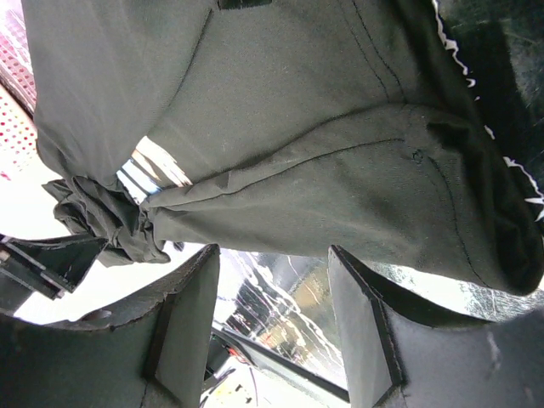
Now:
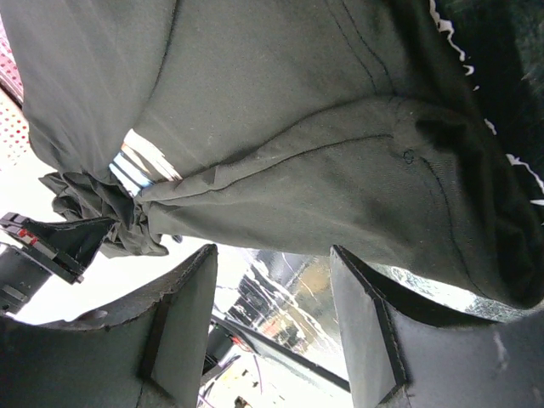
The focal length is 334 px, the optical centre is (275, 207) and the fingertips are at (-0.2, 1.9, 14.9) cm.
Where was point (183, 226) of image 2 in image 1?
[189, 231]
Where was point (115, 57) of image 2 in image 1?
[139, 67]
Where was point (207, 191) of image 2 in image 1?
[219, 195]
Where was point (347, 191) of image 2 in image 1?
[357, 193]
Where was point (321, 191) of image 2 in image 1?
[332, 193]
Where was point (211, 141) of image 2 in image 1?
[226, 147]
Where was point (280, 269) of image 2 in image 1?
[283, 274]
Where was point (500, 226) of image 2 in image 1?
[498, 222]
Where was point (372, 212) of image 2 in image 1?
[380, 212]
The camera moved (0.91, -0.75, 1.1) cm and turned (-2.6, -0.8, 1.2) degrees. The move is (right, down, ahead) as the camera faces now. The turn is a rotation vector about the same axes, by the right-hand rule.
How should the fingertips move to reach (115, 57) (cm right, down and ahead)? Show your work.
Same point in image 1: (139, 67)
Lens distortion: small
With the camera's turn undone = (139, 67) rotated by (2.6, 0.8, -1.2) degrees = (139, 53)
Disparity in x = 139 − 115 = 24 px
Pixels from centre = 139 − 275 = -136 px
Depth = (focal length × move right − pixels from centre × move ahead) / disparity = (334 × 0.91 − (-136) × 1.1) / 24 = (303.94 − (-149.6)) / 24 = 453.54 / 24 = 18.9 cm
Right of the camera ≈ -9.2 cm
Down from the camera ≈ -8.6 cm
From the fingertips = (right, down, depth) − fingertips = (-9.2, -8.6, 18.9) − (-0.2, 1.9, 14.9) = (-9.0, -10.5, 4.0) cm
Between the fingers? no
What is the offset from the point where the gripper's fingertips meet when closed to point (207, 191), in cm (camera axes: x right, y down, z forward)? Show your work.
Same point in image 1: (219, 195)
Lens distortion: small
With the camera's turn undone = (219, 195) rotated by (2.6, 0.8, -1.2) degrees = (223, 181)
Disparity in x = 223 − 207 = 16 px
Pixels from centre = 223 − 275 = -52 px
Depth = (focal length × move right − pixels from centre × move ahead) / disparity = (334 × 0.91 − (-52) × 1.1) / 16 = (303.94 − (-57.2)) / 16 = 361.14 / 16 = 22.6 cm
Right of the camera = (x − centre x) × depth / focal length = (207 − 275) × 22.6 / 334 = -4.6 cm
Down from the camera = (y − centre y) × depth / focal length = (191 − 207) × 22.6 / 334 = -1.1 cm
From the fingertips = (right, down, depth) − fingertips = (-4.6, -1.1, 22.6) − (-0.2, 1.9, 14.9) = (-4.4, -3.0, 7.7) cm
Between the fingers? no
